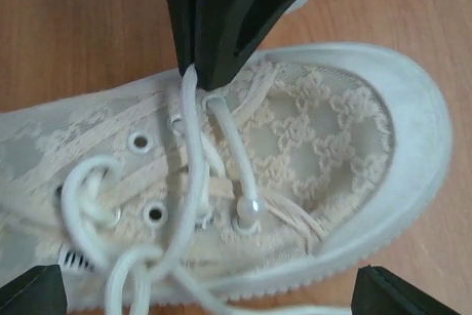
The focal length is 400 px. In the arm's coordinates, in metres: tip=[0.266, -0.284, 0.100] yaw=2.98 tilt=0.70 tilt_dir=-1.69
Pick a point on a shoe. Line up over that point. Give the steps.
Shoe: pixel (254, 187)
Where the gripper would land: (214, 280)
Gap right in the picture ≈ 0.014 m
Gap up in the picture ≈ 0.031 m
Picture right, in the arm's axes = (cos(yaw), sin(yaw)) = (cos(2.98), sin(2.98)) = (-0.987, 0.161)
Picture up, in the arm's axes = (-sin(yaw), cos(yaw)) = (-0.161, -0.987)
Move = gap right · picture right + gap up · picture up = 0.014 · (-0.987, 0.161) + 0.031 · (-0.161, -0.987) = (-0.019, -0.028) m
New position = tip + move = (0.266, -0.284) + (-0.019, -0.028) = (0.247, -0.312) m
Length of the move = √((-0.019)² + (-0.028)²) = 0.034 m
Lined up before the move (within 0.02 m)? 0.034 ≥ 0.02, so no
